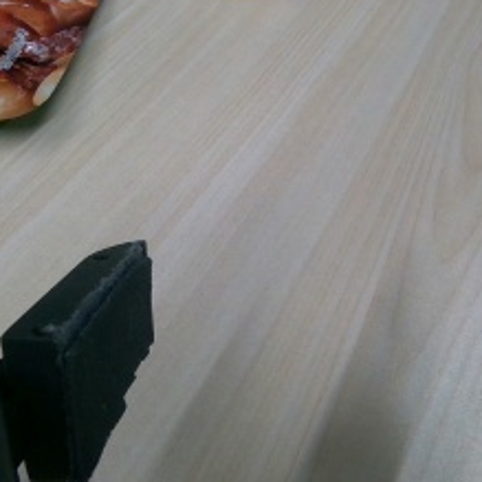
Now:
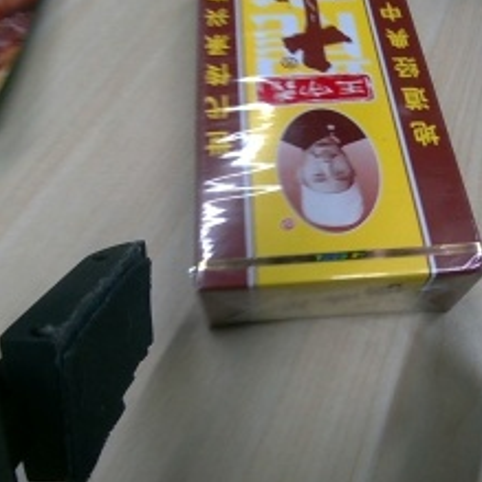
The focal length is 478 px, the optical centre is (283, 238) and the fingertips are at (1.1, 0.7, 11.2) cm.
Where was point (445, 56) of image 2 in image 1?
[418, 92]
